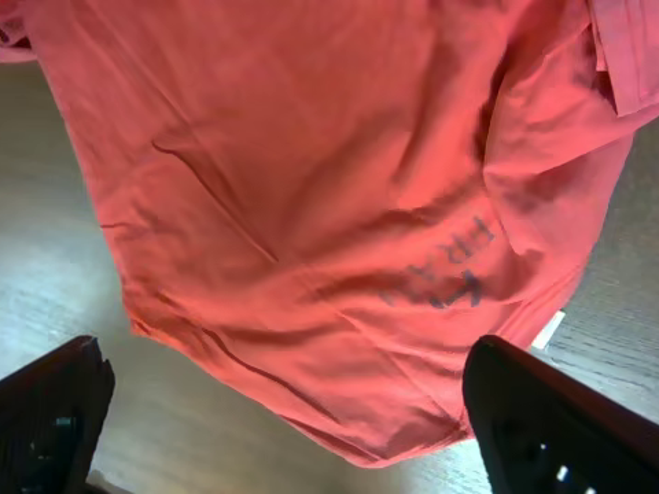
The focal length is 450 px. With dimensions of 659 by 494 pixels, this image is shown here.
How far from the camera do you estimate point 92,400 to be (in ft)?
0.28

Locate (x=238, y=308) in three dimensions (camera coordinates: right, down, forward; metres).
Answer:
(-0.080, 0.054, 0.385)

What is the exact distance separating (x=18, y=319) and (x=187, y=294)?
8.04 inches

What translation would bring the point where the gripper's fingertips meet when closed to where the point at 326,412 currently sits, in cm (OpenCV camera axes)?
(0.6, 10.9, 29.3)

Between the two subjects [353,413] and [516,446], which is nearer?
[516,446]

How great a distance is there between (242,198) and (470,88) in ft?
0.62

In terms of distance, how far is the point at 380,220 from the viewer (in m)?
0.35

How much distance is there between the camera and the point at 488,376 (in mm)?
90

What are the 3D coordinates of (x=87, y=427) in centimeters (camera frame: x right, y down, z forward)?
(-4.7, 3.5, 8.2)

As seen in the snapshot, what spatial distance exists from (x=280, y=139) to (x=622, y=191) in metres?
0.24

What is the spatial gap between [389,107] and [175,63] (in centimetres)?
17.5

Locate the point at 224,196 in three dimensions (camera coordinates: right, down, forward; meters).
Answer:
(-0.088, -0.042, 0.366)

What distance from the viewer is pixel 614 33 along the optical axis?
11.66 inches

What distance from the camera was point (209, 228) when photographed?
375 millimetres

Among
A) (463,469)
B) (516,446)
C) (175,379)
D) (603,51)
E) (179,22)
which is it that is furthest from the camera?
(175,379)

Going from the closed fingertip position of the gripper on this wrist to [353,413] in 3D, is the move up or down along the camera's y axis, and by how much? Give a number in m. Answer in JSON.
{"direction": "down", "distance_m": 0.108}

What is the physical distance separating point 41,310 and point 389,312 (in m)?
0.35

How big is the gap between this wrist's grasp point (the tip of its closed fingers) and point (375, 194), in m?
0.26

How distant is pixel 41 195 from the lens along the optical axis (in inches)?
15.62

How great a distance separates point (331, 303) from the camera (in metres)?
0.37

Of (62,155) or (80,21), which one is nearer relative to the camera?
(80,21)

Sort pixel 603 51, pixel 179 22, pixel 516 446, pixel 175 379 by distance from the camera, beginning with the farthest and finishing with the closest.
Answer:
1. pixel 175 379
2. pixel 179 22
3. pixel 603 51
4. pixel 516 446

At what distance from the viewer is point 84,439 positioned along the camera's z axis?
82mm

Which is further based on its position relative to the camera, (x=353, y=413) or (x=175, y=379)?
(x=175, y=379)

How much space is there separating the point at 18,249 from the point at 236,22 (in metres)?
0.31

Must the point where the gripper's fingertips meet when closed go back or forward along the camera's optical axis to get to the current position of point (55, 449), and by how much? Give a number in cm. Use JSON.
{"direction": "back", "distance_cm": 1.8}

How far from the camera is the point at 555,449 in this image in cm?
7.0
